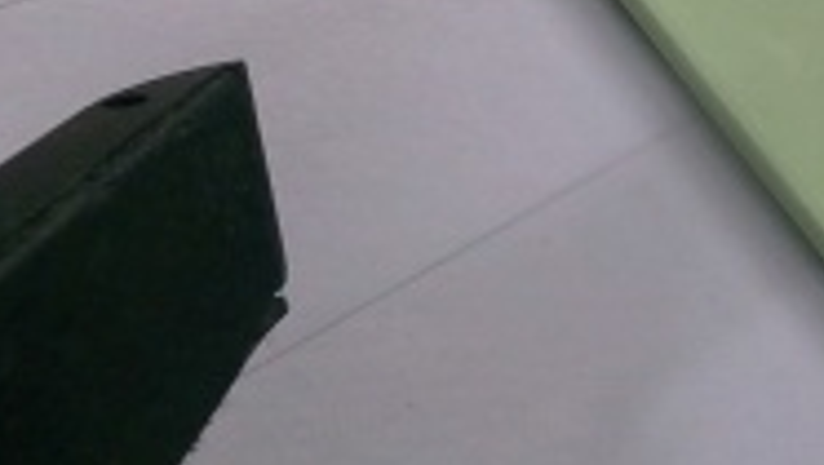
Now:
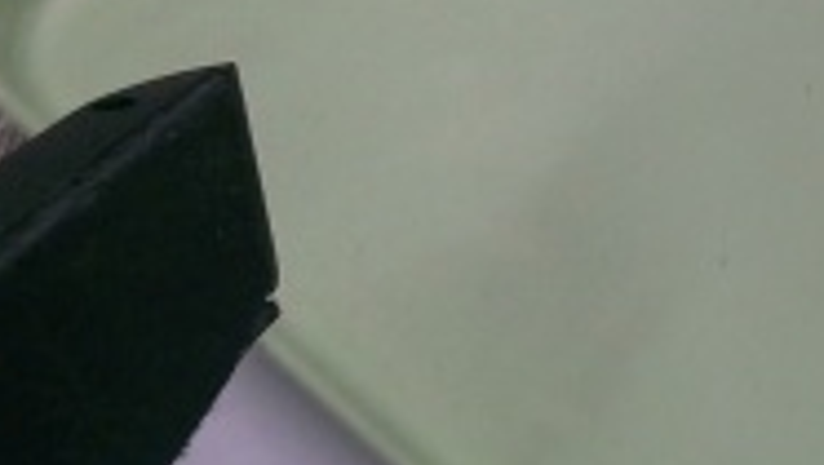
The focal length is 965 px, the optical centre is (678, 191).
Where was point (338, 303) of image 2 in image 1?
out of view
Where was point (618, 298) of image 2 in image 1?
out of view
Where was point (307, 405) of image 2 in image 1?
out of view
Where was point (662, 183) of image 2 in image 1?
out of view
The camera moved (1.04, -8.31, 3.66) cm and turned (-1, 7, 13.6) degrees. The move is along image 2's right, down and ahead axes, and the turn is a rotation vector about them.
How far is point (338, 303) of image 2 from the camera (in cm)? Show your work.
Same point in image 1: out of view, so can't triangulate
Estimated depth ≈ 19.0 cm
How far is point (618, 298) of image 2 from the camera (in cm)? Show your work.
Same point in image 1: out of view, so can't triangulate
Estimated depth ≈ 20.4 cm
